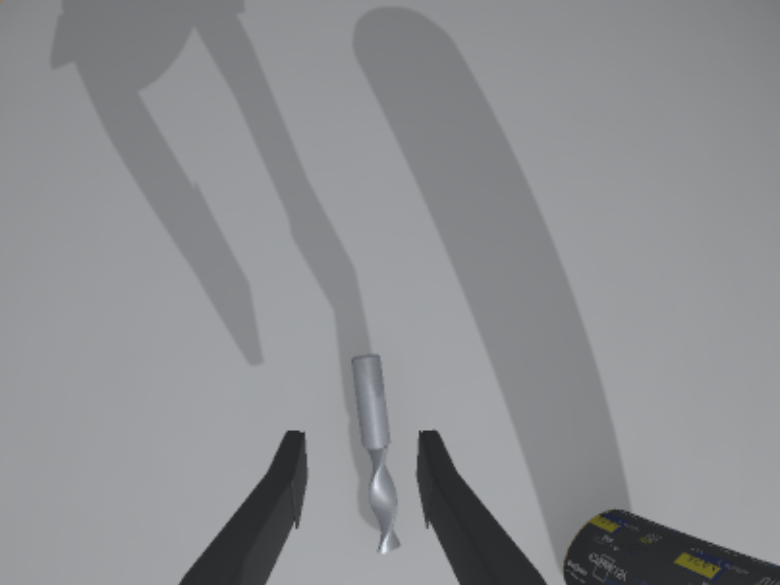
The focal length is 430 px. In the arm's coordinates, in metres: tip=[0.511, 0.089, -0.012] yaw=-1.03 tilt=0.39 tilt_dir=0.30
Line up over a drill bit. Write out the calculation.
Drill bit: at (377, 443)
Going straight down, the gripper lands at: (356, 443)
Gap right in the picture: about 0.008 m
Gap up in the picture: about 0.001 m
Picture right, in the arm's axes = (cos(yaw), sin(yaw)) = (cos(-1.03), sin(-1.03)) = (0.515, -0.857)
Picture up, in the arm's axes = (-sin(yaw), cos(yaw)) = (0.857, 0.515)
Move = gap right * picture right + gap up * picture up = 0.008 * (0.515, -0.857) + 0.001 * (0.857, 0.515) = (0.005, -0.006) m
New position = tip + move = (0.511, 0.089) + (0.005, -0.006) = (0.516, 0.083) m
Length of the move = sqrt(0.005^2 + (-0.006)^2) = 0.008 m
Lined up already (within 0.02 m)? 0.008 < 0.02, so yes
